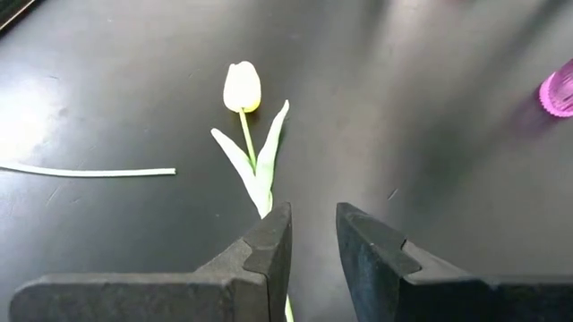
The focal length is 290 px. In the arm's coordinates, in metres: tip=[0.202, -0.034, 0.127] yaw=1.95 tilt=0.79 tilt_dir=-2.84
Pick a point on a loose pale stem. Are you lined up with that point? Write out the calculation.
Loose pale stem: at (92, 173)
Where the gripper would land if lowered straight down: (287, 260)
Offset right in the picture ~ -0.175 m
Offset up in the picture ~ 0.072 m
Picture right, in the arm's axes = (cos(yaw), sin(yaw)) = (cos(1.95), sin(1.95)) = (-0.370, 0.929)
Picture up, in the arm's axes = (-sin(yaw), cos(yaw)) = (-0.929, -0.370)
Move = offset right * picture right + offset up * picture up = -0.175 * (-0.370, 0.929) + 0.072 * (-0.929, -0.370) = (-0.002, -0.189) m
Target = tip + move = (0.202, -0.034) + (-0.002, -0.189) = (0.200, -0.223) m
Length of the move = sqrt((-0.002)**2 + (-0.189)**2) = 0.189 m
Lined up (within 0.02 m)? 0.189 >= 0.02, so no
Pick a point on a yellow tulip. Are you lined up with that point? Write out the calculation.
Yellow tulip: at (243, 88)
Where the gripper would land if lowered straight down: (287, 260)
Offset right in the picture ~ -0.044 m
Offset up in the picture ~ 0.148 m
Picture right, in the arm's axes = (cos(yaw), sin(yaw)) = (cos(1.95), sin(1.95)) = (-0.370, 0.929)
Picture up, in the arm's axes = (-sin(yaw), cos(yaw)) = (-0.929, -0.370)
Move = offset right * picture right + offset up * picture up = -0.044 * (-0.370, 0.929) + 0.148 * (-0.929, -0.370) = (-0.121, -0.096) m
Target = tip + move = (0.202, -0.034) + (-0.121, -0.096) = (0.081, -0.130) m
Length of the move = sqrt((-0.121)**2 + (-0.096)**2) = 0.154 m
Lined up (within 0.02 m)? 0.154 >= 0.02, so no
